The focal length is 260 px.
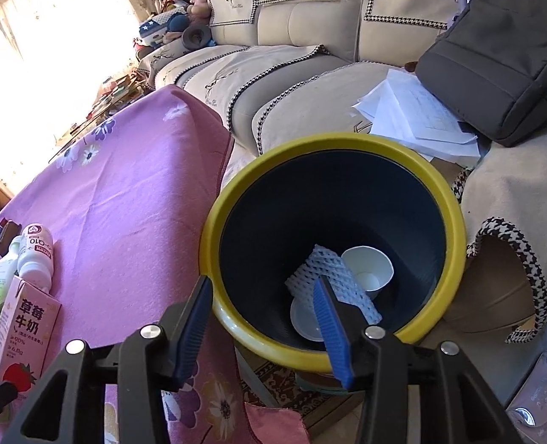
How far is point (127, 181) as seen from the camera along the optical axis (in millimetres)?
260

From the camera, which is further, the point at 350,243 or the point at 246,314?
the point at 350,243

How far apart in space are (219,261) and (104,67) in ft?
9.58

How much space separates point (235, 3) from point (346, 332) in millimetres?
1895

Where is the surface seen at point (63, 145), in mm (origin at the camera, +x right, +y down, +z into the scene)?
(-2147, -781, 1949)

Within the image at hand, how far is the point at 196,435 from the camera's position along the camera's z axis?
0.11m

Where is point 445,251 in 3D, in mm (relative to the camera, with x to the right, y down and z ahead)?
(139, 24, 178)

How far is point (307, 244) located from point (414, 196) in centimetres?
16.7

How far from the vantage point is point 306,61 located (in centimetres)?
89.5

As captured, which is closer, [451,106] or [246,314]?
[246,314]

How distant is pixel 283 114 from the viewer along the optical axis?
699 millimetres

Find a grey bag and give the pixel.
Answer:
[507,55]

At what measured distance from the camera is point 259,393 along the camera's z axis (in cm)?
54.5

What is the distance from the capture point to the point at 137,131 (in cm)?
33.2

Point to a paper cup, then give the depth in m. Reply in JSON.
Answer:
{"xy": [369, 267], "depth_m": 0.353}

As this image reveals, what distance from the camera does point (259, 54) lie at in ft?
3.41

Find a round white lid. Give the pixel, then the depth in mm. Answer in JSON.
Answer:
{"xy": [305, 318], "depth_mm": 361}

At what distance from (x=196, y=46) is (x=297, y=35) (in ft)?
3.40

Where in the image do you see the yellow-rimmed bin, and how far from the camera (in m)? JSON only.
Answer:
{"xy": [448, 204], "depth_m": 0.184}

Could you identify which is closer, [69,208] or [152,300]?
[152,300]

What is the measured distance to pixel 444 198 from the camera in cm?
18.8
